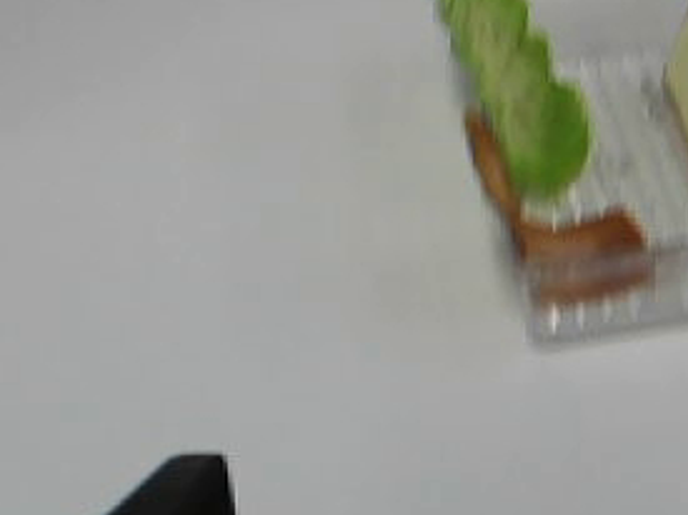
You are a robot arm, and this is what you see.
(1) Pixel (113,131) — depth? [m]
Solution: 0.612
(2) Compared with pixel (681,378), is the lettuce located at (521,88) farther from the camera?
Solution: yep
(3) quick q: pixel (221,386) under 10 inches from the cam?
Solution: nope
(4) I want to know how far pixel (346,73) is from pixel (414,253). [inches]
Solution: 5.2
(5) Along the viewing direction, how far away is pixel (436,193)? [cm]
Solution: 55.7
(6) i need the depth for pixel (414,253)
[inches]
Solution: 21.0
